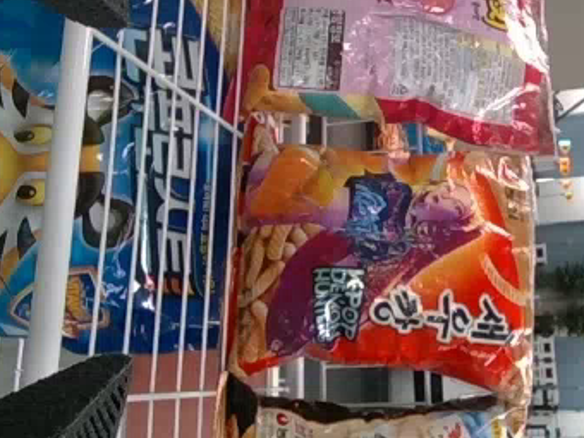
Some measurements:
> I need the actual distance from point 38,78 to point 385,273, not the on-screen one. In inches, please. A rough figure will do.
Straight line: 10 inches.
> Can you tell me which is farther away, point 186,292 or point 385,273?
Point 186,292, I'd say.
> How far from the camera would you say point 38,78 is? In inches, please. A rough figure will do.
18 inches, roughly.
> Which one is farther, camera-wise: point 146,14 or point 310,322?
It would be point 146,14.
